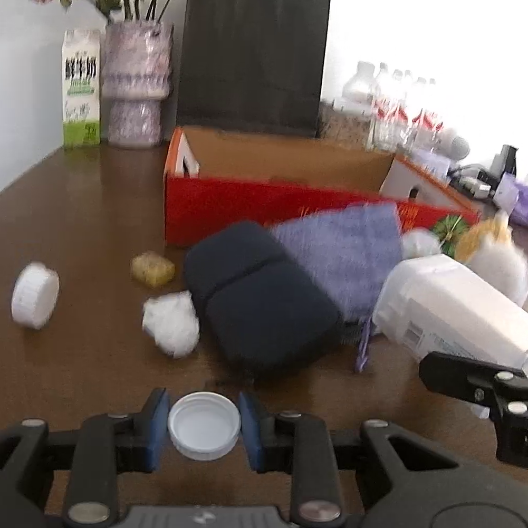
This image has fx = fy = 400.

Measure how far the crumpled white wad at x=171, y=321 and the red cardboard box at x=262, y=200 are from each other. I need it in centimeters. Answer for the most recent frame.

15.0

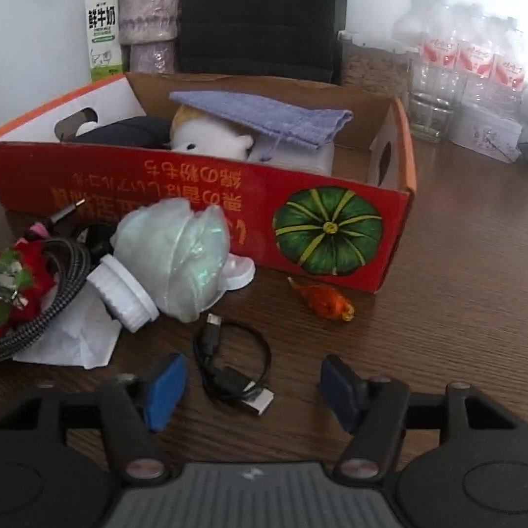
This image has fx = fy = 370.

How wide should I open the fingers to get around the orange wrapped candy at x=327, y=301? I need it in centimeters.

1.7

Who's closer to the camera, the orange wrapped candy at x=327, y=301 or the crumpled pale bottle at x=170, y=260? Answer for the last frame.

crumpled pale bottle

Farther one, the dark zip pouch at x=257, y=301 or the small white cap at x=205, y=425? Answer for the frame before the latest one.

dark zip pouch

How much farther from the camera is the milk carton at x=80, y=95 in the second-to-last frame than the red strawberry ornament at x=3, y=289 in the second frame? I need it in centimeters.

48.6

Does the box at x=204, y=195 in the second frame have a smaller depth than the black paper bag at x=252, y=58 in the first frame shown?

Yes

